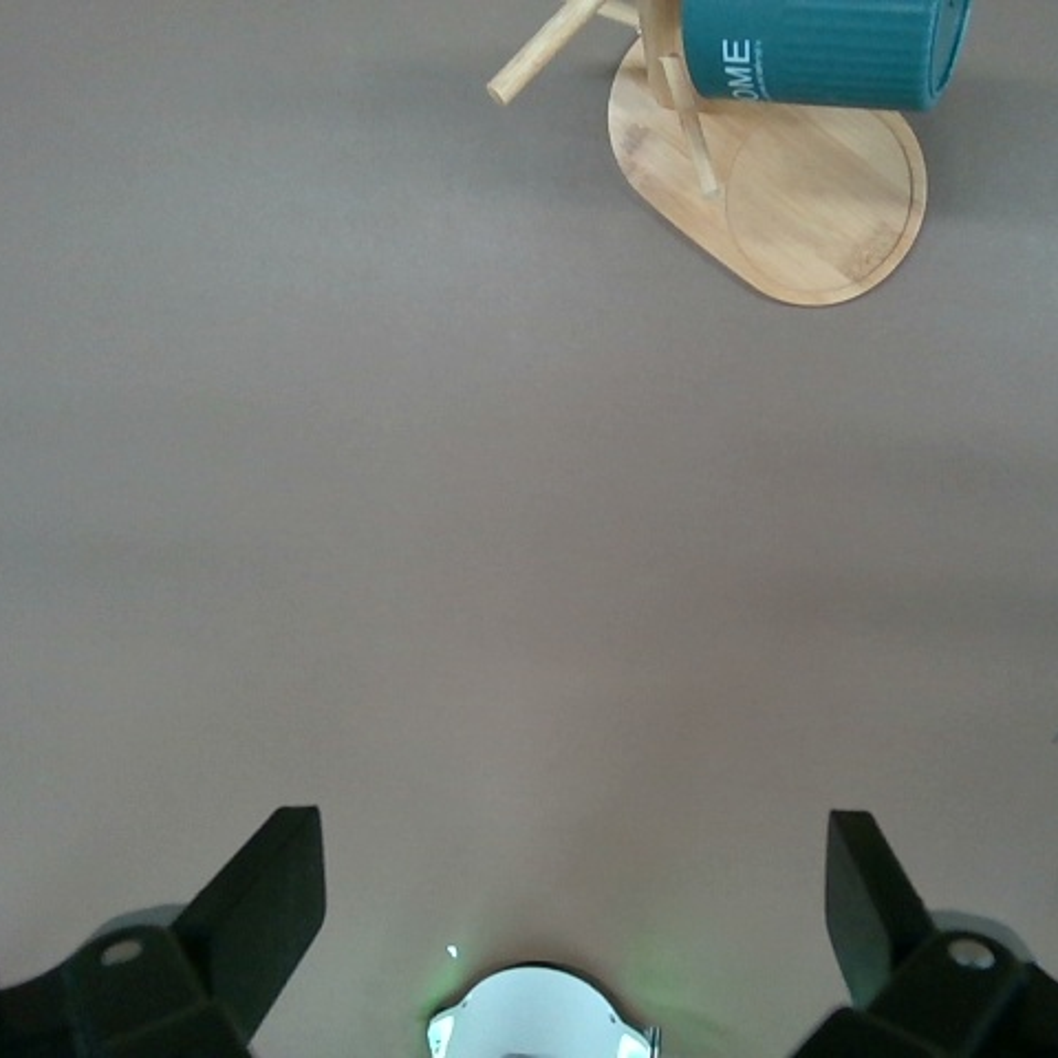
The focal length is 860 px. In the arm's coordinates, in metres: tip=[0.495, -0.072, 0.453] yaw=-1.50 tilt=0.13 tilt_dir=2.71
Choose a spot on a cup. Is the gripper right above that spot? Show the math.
Cup: pixel (818, 49)
Spot straight below the gripper: (654, 494)
Gap right in the image ≈ 0.074 m
Gap up in the image ≈ 0.208 m
Image right, in the arm's axes = (cos(yaw), sin(yaw)) = (cos(-1.50), sin(-1.50)) = (0.071, -0.997)
Image up, in the arm's axes = (-sin(yaw), cos(yaw)) = (0.997, 0.071)
Move = gap right * image right + gap up * image up = 0.074 * (0.071, -0.997) + 0.208 * (0.997, 0.071) = (0.213, -0.059) m
Goal = tip + move = (0.495, -0.072) + (0.213, -0.059) = (0.708, -0.131) m
Length of the move = sqrt(0.213^2 + (-0.059)^2) = 0.221 m
Lined up (within 0.02 m)? 0.221 >= 0.02, so no
